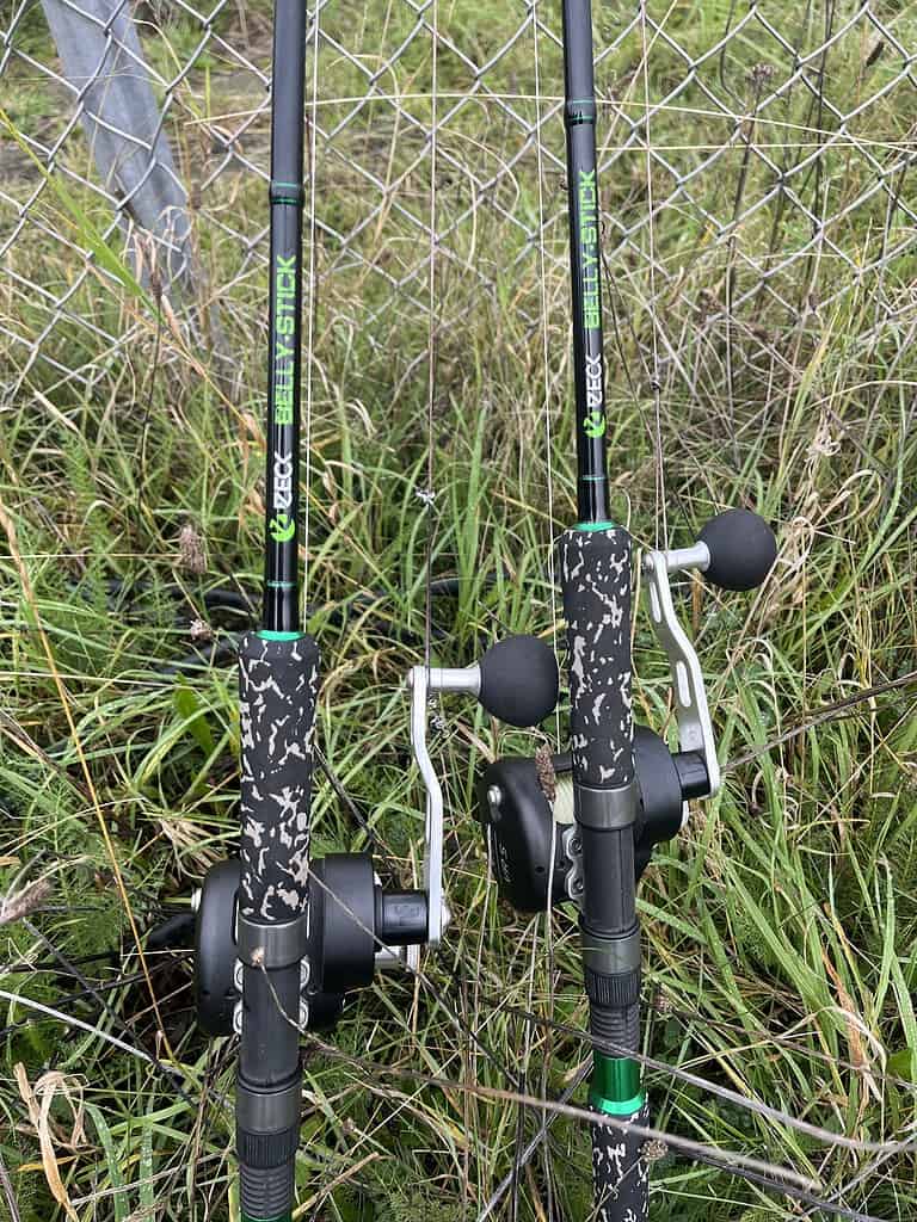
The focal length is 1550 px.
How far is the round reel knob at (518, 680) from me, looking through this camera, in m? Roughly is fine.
0.64 meters
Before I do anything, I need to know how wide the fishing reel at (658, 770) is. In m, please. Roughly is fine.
0.10 meters
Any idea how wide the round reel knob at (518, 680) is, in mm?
38 millimeters
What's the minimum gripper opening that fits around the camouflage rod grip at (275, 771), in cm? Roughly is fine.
3 centimeters
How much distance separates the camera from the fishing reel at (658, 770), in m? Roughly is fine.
0.68 meters
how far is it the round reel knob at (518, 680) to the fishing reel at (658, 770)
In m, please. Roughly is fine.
0.08 meters
